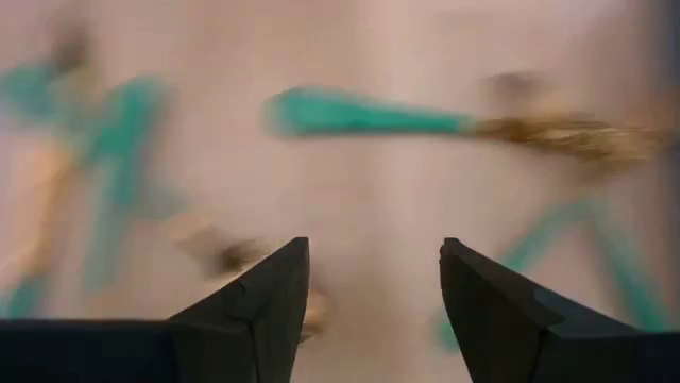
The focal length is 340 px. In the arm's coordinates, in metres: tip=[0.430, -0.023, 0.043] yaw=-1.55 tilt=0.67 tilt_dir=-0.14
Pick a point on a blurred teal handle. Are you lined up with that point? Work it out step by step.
Blurred teal handle: at (361, 112)
Where the gripper would land if lowered vertically: (353, 264)
Offset right in the picture ≈ 0.003 m
Offset up in the picture ≈ 0.071 m
Picture right, in the arm's axes = (cos(yaw), sin(yaw)) = (cos(-1.55), sin(-1.55)) = (0.021, -1.000)
Picture up, in the arm's axes = (-sin(yaw), cos(yaw)) = (1.000, 0.021)
Move = offset right × picture right + offset up × picture up = 0.003 × (0.021, -1.000) + 0.071 × (1.000, 0.021) = (0.071, -0.002) m
New position = tip + move = (0.430, -0.023) + (0.071, -0.002) = (0.501, -0.025) m
Distance to move = √(0.071² + (-0.002)²) = 0.071 m
Lined up (within 0.02 m)? 0.071 ≥ 0.02, so no
